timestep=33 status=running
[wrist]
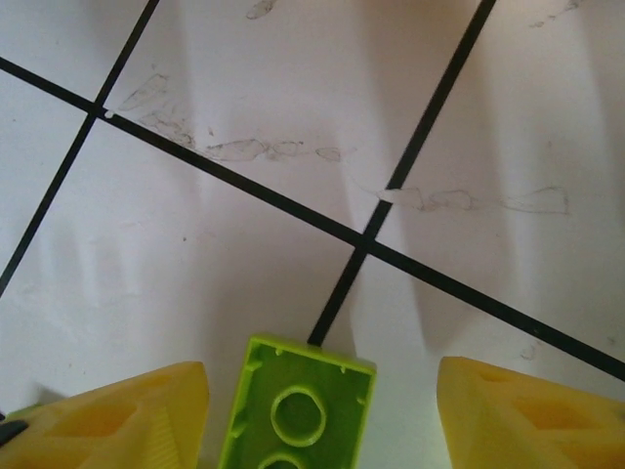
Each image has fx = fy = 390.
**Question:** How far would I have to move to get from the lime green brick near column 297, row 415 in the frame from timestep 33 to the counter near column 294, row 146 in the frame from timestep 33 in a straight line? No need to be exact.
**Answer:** approx. 74 mm

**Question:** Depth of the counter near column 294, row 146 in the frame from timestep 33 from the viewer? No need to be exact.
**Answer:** approx. 112 mm

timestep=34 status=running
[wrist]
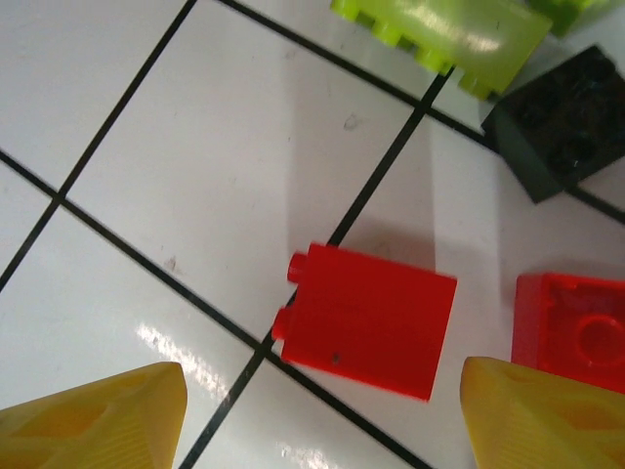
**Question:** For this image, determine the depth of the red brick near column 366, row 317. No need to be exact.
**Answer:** approx. 108 mm

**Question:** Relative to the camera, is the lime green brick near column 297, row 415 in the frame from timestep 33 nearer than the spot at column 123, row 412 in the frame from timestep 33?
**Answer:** no

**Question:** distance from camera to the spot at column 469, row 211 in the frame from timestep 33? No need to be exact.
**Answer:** approx. 101 mm

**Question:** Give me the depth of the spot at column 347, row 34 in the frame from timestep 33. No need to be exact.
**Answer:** approx. 113 mm

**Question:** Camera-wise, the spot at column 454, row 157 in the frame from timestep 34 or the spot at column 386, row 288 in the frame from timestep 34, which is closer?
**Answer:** the spot at column 386, row 288 in the frame from timestep 34

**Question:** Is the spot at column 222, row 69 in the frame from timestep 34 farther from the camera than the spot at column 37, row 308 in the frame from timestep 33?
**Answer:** yes

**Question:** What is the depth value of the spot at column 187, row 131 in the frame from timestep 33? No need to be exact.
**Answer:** approx. 119 mm

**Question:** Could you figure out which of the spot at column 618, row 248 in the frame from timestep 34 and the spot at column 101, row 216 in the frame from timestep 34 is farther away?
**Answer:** the spot at column 101, row 216 in the frame from timestep 34

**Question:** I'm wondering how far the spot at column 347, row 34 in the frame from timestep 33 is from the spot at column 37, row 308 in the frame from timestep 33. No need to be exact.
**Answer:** approx. 128 mm

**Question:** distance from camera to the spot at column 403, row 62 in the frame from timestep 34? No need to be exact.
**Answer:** approx. 135 mm

